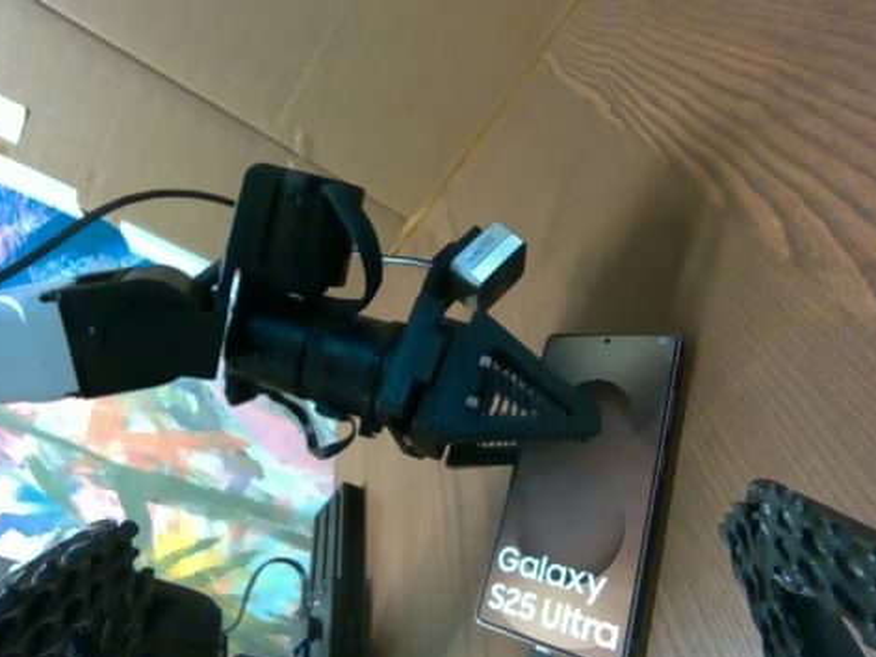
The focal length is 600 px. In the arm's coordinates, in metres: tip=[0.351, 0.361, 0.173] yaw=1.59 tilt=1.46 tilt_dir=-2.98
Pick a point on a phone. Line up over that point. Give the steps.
Phone: at (563, 594)
Where the gripper would land: below the image
Gap right in the image ≈ -0.108 m
Gap up in the image ≈ 0.109 m
Image right, in the arm's axes = (cos(yaw), sin(yaw)) = (cos(1.59), sin(1.59)) = (-0.019, 1.000)
Image up, in the arm's axes = (-sin(yaw), cos(yaw)) = (-1.000, -0.019)
Move = gap right × image right + gap up × image up = -0.108 × (-0.019, 1.000) + 0.109 × (-1.000, -0.019) = (-0.107, -0.110) m
Goal = tip + move = (0.351, 0.361) + (-0.107, -0.110) = (0.244, 0.251) m
Distance to move = √((-0.107)² + (-0.110)²) = 0.153 m
Already lined up (within 0.02 m)? 0.153 ≥ 0.02, so no
